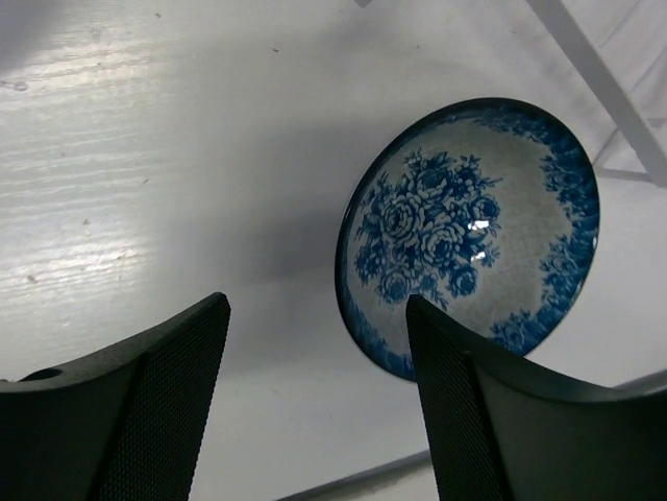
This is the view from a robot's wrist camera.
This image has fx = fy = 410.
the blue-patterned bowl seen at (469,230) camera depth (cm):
20.8
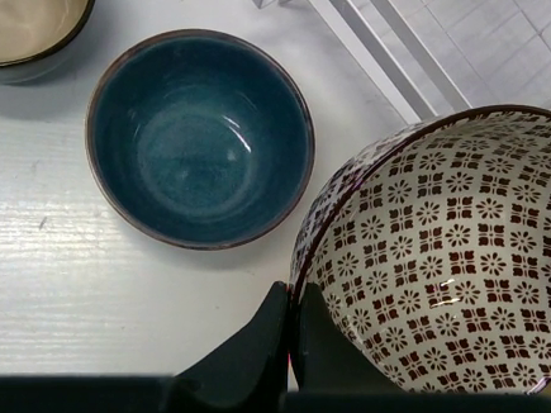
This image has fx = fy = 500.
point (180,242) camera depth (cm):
30.0
